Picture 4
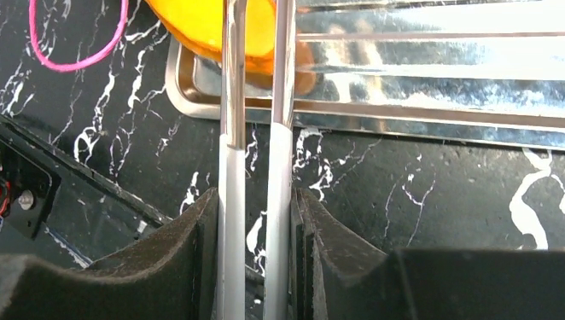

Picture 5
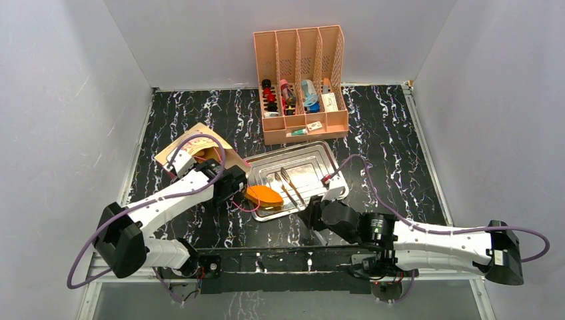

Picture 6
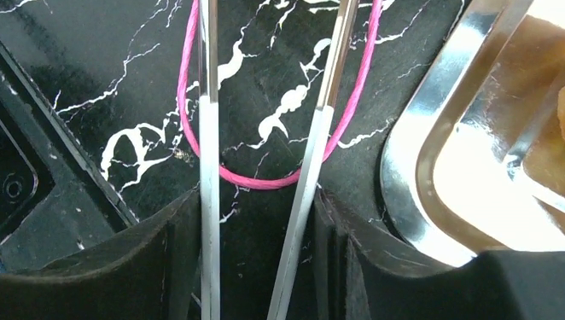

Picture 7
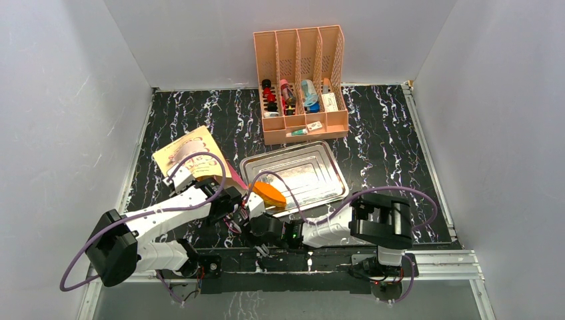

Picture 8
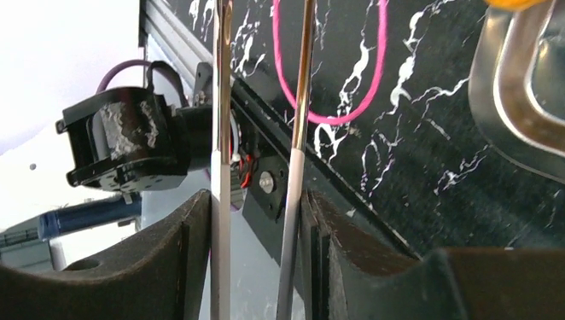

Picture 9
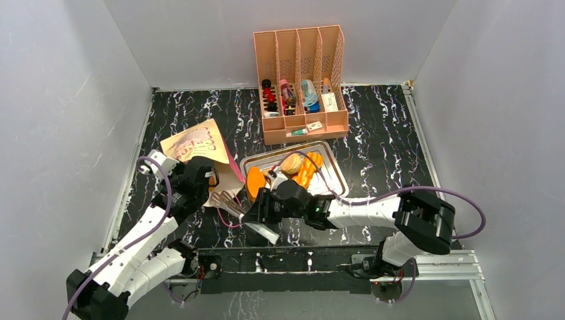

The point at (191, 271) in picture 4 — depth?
8.4 cm.

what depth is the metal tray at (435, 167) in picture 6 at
14.4 cm.

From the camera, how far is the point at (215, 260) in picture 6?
15.9 cm.

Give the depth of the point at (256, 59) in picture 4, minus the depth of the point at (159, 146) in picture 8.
-5.1 cm.

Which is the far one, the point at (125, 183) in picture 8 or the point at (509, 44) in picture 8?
The point at (125, 183) in picture 8.

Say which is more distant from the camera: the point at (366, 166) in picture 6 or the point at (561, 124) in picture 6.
The point at (366, 166) in picture 6.

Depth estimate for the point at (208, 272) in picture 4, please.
10.5 cm.

